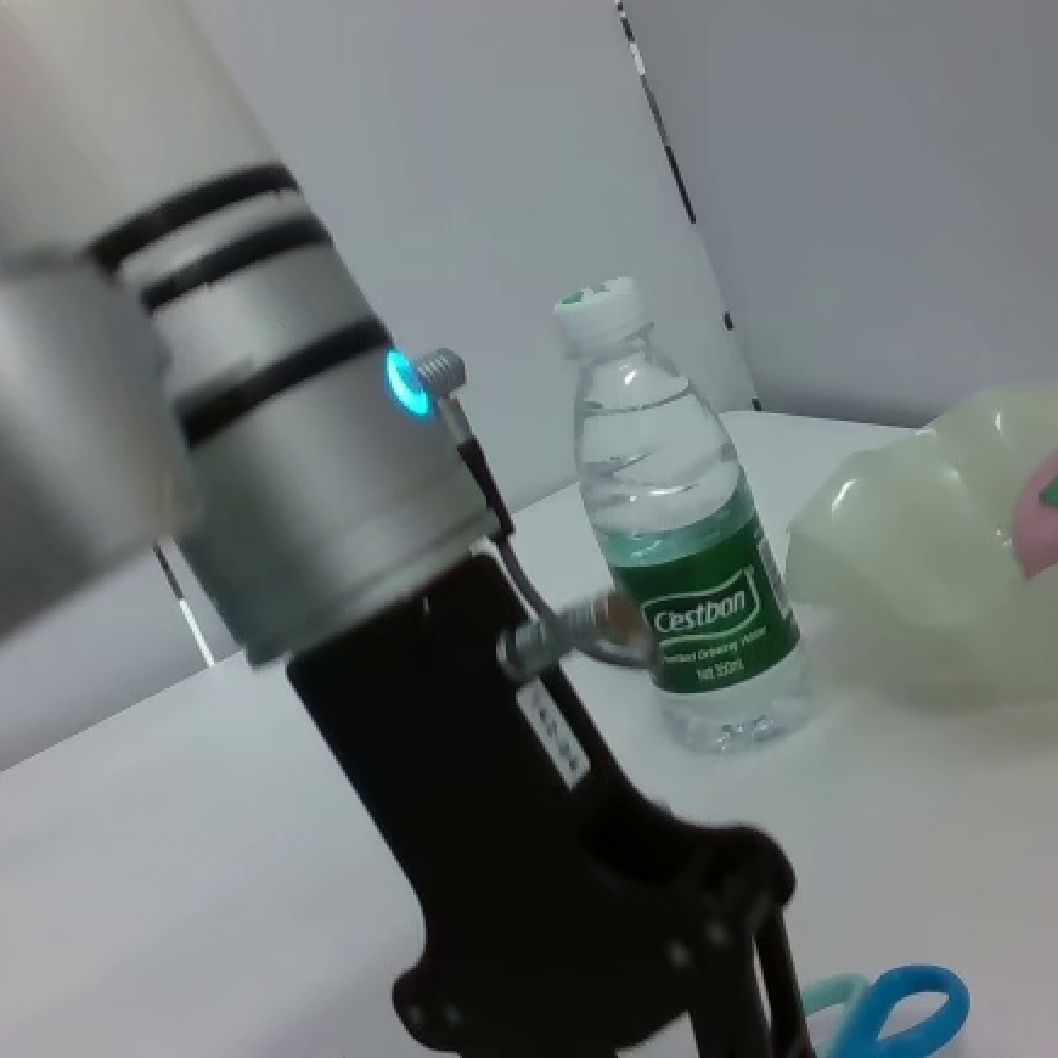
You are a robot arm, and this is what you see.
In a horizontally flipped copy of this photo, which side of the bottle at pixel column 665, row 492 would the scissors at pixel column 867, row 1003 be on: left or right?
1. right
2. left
2
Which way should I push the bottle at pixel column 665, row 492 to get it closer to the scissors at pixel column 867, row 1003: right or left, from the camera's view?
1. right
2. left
1
